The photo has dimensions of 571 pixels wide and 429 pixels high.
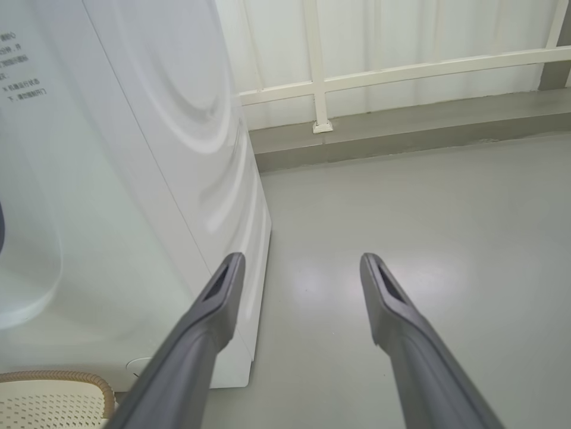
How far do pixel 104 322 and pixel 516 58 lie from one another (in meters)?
1.350

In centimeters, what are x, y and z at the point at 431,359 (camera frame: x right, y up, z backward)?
(3.3, -3.3, -6.3)

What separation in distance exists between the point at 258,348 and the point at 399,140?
82.4 centimetres

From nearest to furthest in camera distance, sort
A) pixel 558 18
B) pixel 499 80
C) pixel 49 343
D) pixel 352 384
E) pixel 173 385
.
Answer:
pixel 173 385 → pixel 49 343 → pixel 352 384 → pixel 558 18 → pixel 499 80

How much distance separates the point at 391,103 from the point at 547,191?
654mm

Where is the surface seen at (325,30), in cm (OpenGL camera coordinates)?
(12.9, 61.4, -101.6)

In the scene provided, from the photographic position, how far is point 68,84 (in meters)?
0.190

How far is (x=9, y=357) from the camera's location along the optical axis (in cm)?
39.3

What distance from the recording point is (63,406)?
0.412 metres

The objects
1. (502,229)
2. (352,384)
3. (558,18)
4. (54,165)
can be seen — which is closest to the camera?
(54,165)

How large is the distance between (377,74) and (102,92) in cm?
100.8

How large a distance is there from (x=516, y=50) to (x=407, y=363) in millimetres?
1349

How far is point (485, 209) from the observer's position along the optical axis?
2.323ft

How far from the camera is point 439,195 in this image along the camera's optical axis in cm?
78.9

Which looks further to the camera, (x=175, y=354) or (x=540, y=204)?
(x=540, y=204)

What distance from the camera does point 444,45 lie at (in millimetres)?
1013

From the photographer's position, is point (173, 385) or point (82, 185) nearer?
point (173, 385)

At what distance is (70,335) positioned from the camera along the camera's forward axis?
35.1 cm

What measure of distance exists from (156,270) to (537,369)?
0.540 meters

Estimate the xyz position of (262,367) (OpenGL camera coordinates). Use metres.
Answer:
(-0.043, -0.262, -0.482)

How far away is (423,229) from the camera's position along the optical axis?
27.11 inches

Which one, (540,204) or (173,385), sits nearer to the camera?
(173,385)

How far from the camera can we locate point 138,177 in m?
0.243
